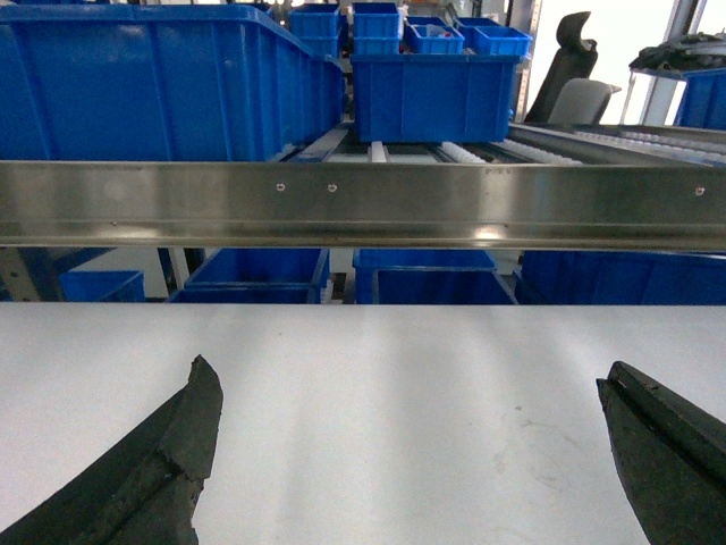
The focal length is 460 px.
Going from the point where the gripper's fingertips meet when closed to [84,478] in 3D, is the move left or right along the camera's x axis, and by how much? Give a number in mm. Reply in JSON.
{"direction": "left", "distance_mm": 52}

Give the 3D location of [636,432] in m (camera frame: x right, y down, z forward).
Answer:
(0.054, 0.030, 0.092)

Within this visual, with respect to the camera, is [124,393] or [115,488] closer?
[115,488]

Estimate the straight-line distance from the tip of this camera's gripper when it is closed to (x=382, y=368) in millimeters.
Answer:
394

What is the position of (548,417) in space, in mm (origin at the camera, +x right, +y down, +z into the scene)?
(165, 127, 430)

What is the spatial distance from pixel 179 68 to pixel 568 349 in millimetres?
522

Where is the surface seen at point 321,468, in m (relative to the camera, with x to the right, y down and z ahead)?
(-0.044, 0.155, 0.380)

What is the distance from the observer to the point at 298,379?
471 millimetres

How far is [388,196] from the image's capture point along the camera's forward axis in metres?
0.521

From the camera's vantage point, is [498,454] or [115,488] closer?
[115,488]

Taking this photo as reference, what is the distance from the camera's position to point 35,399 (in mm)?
448

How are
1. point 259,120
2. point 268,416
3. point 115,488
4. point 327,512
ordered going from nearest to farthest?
1. point 115,488
2. point 327,512
3. point 268,416
4. point 259,120

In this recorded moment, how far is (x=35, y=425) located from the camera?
16.51 inches

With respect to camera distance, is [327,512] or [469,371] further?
[469,371]

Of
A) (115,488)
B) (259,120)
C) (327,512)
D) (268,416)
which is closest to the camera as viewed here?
(115,488)

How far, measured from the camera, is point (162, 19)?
44.6 cm

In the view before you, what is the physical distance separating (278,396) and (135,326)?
225 mm

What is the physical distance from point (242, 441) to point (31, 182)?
37.8 centimetres

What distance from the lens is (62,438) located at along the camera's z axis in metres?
0.405

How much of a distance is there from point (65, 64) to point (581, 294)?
0.890m

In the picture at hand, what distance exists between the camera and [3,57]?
18.33 inches

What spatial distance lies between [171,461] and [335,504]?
310mm

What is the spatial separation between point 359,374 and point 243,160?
0.270 m

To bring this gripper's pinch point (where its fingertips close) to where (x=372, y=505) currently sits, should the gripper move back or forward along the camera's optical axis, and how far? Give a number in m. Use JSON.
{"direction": "forward", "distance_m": 0.252}

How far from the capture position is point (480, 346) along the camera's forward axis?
0.524 meters

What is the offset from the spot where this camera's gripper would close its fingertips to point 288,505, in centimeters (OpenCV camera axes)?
(-7.4, 14.9, 24.9)

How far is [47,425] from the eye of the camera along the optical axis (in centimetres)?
41.9
